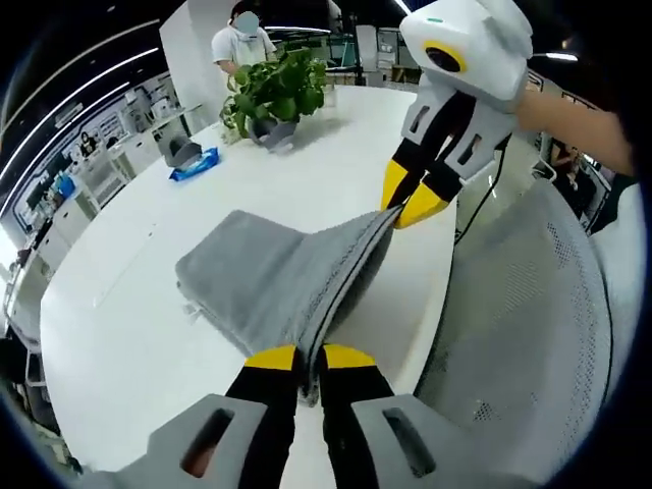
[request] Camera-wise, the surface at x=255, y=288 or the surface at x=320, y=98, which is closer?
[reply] Looks like the surface at x=255, y=288.
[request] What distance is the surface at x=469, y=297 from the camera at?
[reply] Depth: 24.3 cm.
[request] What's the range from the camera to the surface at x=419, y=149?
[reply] Maybe 14.1 cm.
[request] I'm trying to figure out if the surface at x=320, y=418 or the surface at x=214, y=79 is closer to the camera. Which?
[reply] The nearer one is the surface at x=320, y=418.
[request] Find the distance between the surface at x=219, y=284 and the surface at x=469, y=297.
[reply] They're about 35.6 cm apart.
